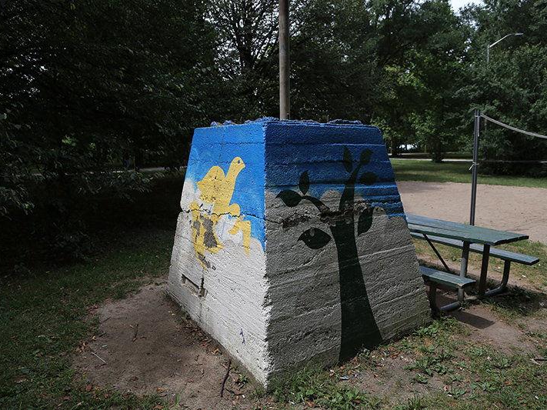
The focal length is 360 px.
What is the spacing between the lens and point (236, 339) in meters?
2.85

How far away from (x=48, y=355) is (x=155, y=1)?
6.52 m

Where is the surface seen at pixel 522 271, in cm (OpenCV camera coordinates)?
(353, 95, 511)

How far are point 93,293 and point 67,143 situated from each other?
316cm

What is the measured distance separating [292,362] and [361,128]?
199 centimetres

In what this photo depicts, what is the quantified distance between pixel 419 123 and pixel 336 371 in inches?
1120

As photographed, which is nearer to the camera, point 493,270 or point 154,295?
point 154,295

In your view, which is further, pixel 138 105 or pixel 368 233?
pixel 138 105

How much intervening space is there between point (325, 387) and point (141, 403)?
130cm

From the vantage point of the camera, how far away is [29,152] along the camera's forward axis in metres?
4.56

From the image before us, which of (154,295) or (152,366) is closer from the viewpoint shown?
(152,366)

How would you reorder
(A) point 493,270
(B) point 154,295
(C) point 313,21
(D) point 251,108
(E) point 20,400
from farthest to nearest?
(C) point 313,21 > (D) point 251,108 > (A) point 493,270 > (B) point 154,295 > (E) point 20,400

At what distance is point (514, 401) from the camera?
8.02ft

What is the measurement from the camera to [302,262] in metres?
2.71

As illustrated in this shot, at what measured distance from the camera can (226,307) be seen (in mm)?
2998

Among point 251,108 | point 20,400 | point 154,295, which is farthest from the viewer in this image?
point 251,108

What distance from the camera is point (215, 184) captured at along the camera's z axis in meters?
3.28

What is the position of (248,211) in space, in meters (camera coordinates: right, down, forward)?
(-0.20, 0.05, 2.74)

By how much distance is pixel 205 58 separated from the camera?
25.5 ft

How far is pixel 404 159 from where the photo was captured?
116 feet

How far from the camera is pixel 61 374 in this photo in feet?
9.11

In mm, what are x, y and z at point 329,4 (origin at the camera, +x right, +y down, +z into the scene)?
(1838, -6578, 11704)

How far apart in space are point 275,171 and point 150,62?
481 cm
